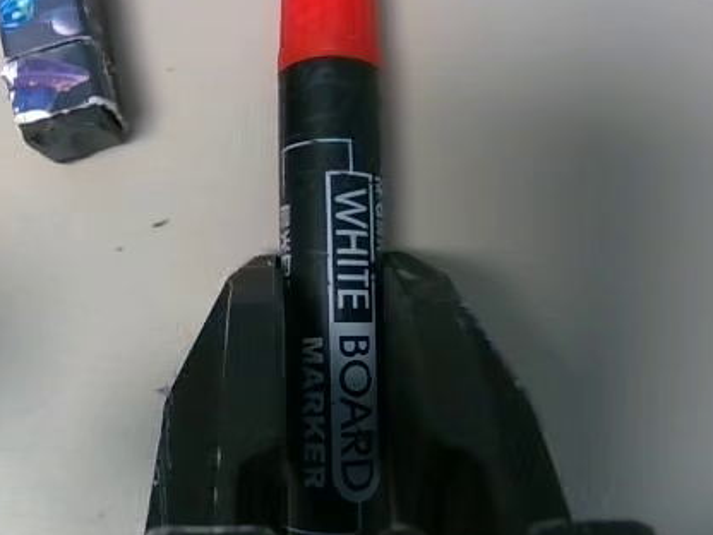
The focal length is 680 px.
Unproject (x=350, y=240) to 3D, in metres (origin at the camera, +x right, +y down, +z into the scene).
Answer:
(-0.001, -0.004, 0.105)

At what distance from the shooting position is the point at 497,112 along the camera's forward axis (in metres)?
0.125

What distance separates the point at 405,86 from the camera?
125 mm

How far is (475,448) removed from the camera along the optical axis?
81 mm

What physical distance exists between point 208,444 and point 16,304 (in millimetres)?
61

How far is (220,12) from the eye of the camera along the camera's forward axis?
0.123 m

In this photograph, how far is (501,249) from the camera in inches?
4.83

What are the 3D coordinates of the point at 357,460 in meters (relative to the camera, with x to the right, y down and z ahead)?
(0.000, 0.028, 0.101)

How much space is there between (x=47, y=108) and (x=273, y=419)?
63mm

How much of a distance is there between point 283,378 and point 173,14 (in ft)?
0.249

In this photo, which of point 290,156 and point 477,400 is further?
point 290,156

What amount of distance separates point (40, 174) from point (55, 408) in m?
0.043

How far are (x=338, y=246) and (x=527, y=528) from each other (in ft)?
0.158

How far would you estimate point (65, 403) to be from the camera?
0.381 ft

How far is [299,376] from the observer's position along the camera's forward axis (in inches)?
4.00

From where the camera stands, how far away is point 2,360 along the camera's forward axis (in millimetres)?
117

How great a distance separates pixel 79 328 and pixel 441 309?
0.064m

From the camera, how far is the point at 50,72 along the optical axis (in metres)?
0.104

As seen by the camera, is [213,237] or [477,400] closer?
[477,400]

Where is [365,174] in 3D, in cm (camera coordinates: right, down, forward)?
(0.1, -1.5, 10.8)
